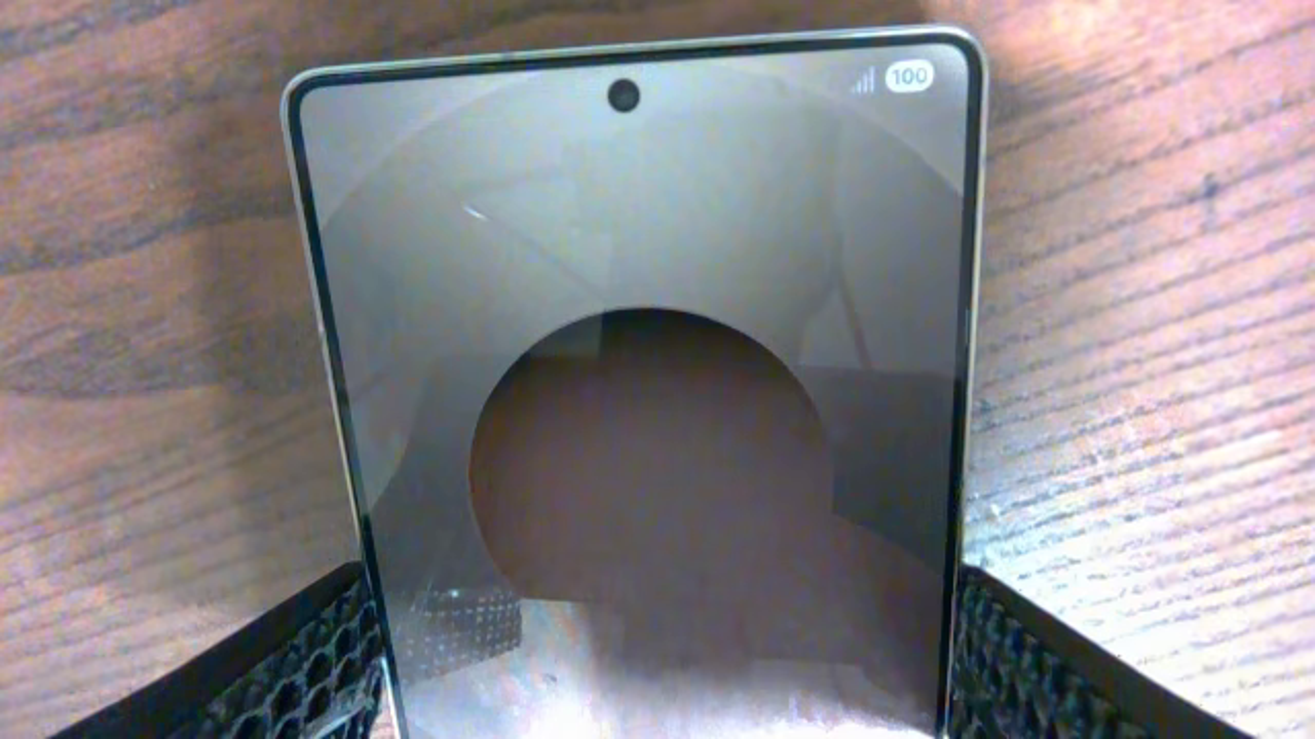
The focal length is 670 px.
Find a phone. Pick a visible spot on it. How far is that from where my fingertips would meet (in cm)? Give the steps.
Where the fingertips would meet: at (656, 607), depth ≈ 9.5 cm
Phone: at (642, 235), depth ≈ 7.6 cm
Forward = object depth - fingertip depth = 7.6 - 9.5 = -1.9 cm
Right of the fingertips ≈ -0.1 cm
Down from the fingertips ≈ -4.9 cm
Distance = √(forward² + right² + down²) = √((-1.9)² + (-0.1)² + (-4.9)²) = 5.3 cm
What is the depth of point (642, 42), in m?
0.08
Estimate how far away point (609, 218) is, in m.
0.08
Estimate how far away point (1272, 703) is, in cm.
10.1
